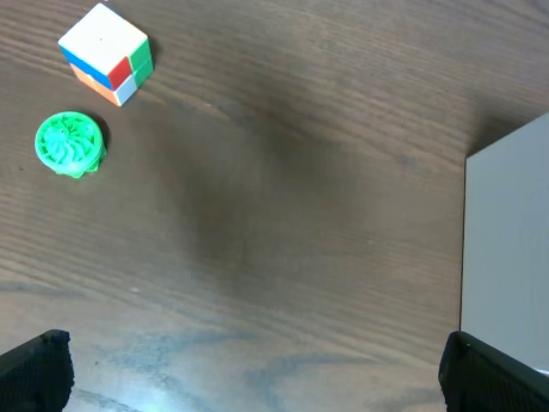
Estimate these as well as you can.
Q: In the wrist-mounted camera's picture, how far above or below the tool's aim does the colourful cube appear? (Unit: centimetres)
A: 5.8 up
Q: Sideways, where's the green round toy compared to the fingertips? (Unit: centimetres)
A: 14.6 left
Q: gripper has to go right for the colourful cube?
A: no
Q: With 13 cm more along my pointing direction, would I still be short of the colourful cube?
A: yes
